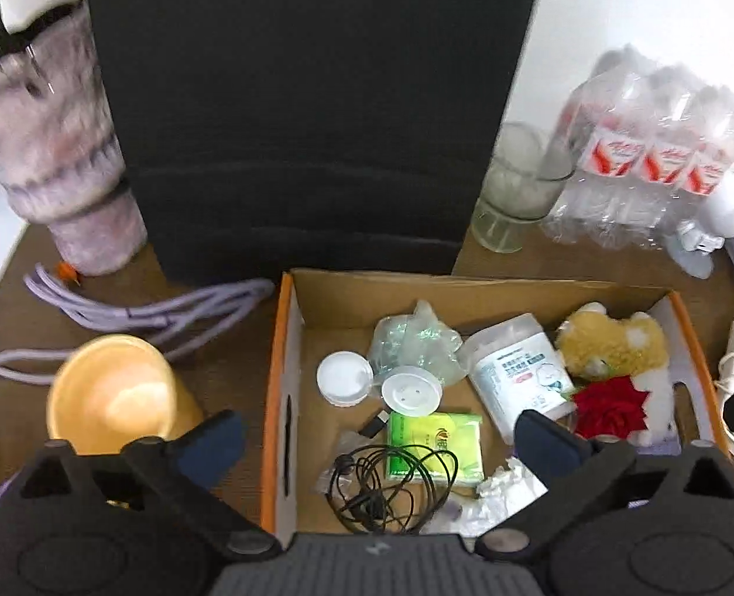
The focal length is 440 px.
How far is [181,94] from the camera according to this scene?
0.228 meters

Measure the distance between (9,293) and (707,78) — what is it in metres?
0.749

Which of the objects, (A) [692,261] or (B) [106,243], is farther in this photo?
(A) [692,261]

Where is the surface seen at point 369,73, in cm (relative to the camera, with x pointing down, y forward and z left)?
(-12.6, 22.3, 0.0)

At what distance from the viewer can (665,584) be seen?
0.040m

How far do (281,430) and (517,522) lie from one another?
0.203 m

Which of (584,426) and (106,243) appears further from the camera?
(106,243)

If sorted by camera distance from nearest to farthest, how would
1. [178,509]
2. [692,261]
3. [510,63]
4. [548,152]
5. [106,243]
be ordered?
1. [178,509]
2. [510,63]
3. [106,243]
4. [548,152]
5. [692,261]

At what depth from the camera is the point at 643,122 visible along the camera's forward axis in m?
0.307

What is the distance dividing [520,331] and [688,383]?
16.2 centimetres

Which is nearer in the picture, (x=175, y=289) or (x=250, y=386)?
(x=250, y=386)

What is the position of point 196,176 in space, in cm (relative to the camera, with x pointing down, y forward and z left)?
(-8.5, 28.1, 11.9)

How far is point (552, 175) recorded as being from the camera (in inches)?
14.83

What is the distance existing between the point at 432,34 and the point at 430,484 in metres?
0.275

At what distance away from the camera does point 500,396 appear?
29.1 centimetres

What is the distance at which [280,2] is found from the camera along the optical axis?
0.618 ft

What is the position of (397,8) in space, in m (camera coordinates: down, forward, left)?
(-0.150, 0.190, -0.014)

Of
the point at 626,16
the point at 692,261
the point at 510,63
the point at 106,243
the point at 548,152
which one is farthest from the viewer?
the point at 692,261

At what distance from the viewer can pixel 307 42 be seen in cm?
20.8

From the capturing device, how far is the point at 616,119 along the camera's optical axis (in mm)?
307

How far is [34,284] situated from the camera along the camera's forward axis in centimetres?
30.5

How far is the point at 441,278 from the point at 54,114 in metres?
0.304

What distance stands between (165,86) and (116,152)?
0.342 feet
